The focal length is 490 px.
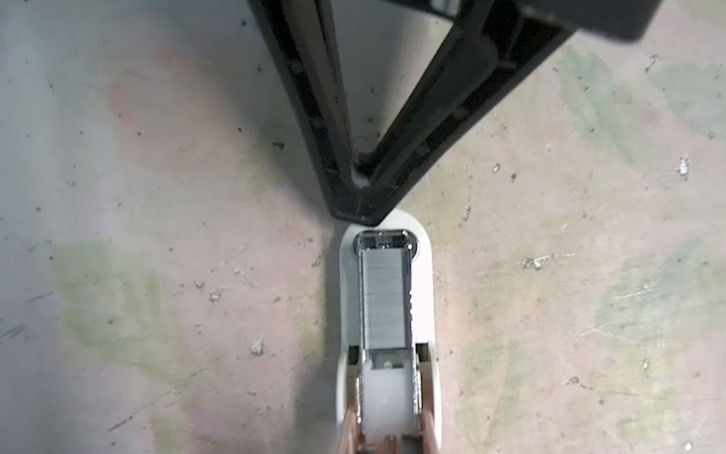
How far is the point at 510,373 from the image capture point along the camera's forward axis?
5.69 inches

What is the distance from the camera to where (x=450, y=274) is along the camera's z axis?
0.151 meters

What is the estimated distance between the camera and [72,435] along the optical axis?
150 mm

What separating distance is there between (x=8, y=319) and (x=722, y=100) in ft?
0.762

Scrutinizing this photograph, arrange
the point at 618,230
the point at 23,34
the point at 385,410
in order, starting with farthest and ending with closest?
the point at 23,34
the point at 618,230
the point at 385,410

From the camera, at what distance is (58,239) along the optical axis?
16.0 cm

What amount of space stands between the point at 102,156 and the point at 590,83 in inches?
6.07

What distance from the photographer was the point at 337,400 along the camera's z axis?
13.6cm

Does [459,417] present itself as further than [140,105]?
No

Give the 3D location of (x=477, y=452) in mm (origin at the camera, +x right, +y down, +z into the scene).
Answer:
(36, 66, 141)

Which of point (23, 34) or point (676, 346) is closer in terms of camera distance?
point (676, 346)

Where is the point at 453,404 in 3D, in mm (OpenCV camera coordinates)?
(28, 52, 144)

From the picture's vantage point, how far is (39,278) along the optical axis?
159 mm

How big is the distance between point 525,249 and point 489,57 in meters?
0.076

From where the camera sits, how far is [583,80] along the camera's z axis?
0.521 feet

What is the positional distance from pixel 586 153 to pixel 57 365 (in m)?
0.173

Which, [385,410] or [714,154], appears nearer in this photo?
[385,410]

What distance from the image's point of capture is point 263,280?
15.4cm

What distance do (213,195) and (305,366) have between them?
0.185 ft

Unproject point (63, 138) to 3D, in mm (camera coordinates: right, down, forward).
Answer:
(-88, -23, 165)

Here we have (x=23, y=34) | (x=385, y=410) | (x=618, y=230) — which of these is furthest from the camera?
(x=23, y=34)

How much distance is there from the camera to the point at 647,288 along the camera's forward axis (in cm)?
14.6

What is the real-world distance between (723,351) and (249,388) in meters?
0.151
